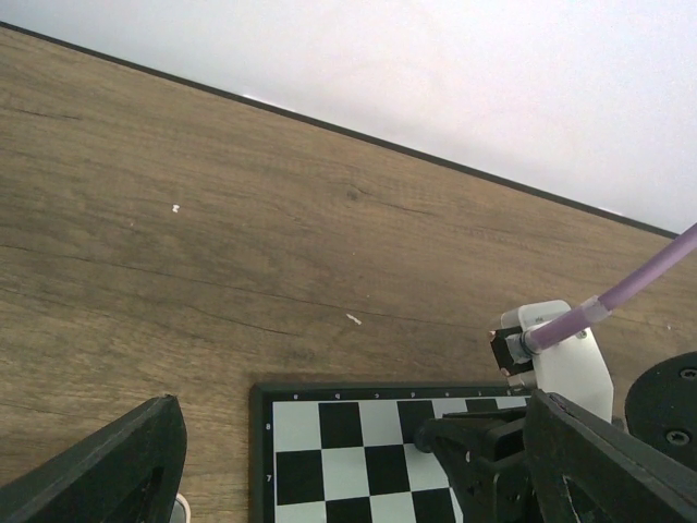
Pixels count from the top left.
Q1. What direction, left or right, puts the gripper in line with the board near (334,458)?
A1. left

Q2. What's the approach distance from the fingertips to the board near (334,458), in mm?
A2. 137

